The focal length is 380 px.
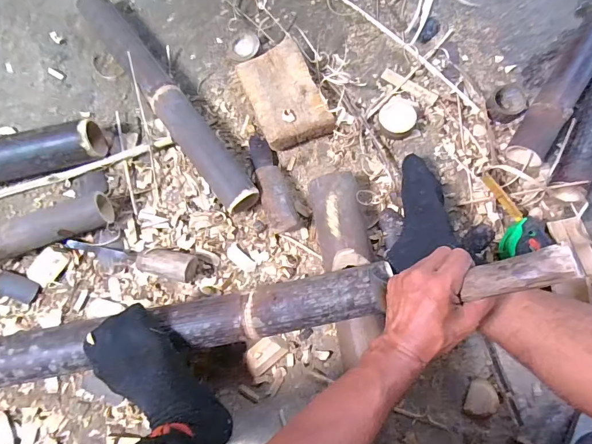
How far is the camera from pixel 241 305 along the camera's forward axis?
20.29 inches

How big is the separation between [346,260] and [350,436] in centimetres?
26.4

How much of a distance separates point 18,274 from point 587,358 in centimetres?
77.2

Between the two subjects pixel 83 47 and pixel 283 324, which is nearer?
pixel 283 324

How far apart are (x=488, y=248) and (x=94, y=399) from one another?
64.4 centimetres

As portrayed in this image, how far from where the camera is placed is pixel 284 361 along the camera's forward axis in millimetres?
581

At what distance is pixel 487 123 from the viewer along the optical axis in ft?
2.018

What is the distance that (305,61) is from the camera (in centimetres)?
63.8

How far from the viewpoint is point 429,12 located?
668 millimetres

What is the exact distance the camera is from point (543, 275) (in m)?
0.314

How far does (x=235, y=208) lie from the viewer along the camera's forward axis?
1.919 feet

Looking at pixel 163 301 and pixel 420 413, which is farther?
pixel 163 301

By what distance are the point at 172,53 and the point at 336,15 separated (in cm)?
30.3

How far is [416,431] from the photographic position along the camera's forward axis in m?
0.535

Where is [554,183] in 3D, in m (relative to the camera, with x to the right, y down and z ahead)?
(0.410, -0.061, 0.554)

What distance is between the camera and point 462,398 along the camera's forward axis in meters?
0.537

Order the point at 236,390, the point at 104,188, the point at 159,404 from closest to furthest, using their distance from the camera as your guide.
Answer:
the point at 159,404
the point at 236,390
the point at 104,188

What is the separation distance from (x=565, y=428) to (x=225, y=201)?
58.9 cm

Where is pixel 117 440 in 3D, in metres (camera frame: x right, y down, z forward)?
(-0.252, 0.314, 0.583)

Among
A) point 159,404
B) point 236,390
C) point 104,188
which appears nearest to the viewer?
point 159,404

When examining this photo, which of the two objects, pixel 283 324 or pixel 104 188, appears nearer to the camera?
pixel 283 324

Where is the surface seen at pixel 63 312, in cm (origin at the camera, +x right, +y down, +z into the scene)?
(-34.9, 13.6, 62.3)

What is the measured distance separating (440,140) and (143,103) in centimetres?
49.8
